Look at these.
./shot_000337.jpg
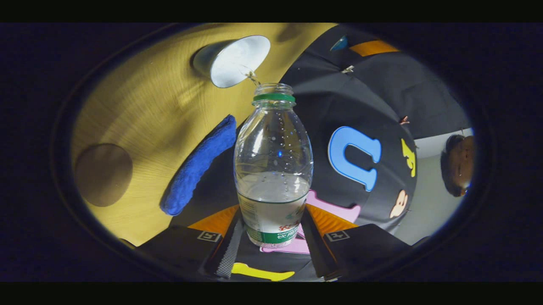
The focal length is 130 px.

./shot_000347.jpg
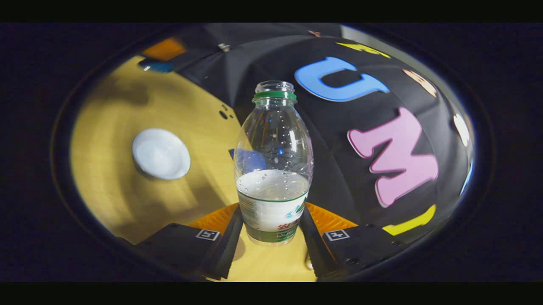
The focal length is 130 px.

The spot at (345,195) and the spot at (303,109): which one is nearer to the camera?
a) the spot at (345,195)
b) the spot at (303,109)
a) the spot at (345,195)
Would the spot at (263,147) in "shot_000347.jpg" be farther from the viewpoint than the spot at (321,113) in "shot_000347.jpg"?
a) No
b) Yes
a) No
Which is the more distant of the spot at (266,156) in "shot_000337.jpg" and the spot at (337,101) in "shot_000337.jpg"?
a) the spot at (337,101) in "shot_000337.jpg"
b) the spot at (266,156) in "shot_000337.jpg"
a) the spot at (337,101) in "shot_000337.jpg"
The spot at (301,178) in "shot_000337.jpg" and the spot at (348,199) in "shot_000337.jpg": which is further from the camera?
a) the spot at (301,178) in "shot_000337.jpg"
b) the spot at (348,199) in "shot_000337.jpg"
b) the spot at (348,199) in "shot_000337.jpg"
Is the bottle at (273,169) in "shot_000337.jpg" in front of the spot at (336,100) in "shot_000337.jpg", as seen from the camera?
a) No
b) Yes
b) Yes
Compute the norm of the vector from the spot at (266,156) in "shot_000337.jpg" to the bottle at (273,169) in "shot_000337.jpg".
11 mm
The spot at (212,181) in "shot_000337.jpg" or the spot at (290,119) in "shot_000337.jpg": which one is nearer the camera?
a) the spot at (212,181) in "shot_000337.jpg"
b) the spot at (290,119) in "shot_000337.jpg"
b) the spot at (290,119) in "shot_000337.jpg"
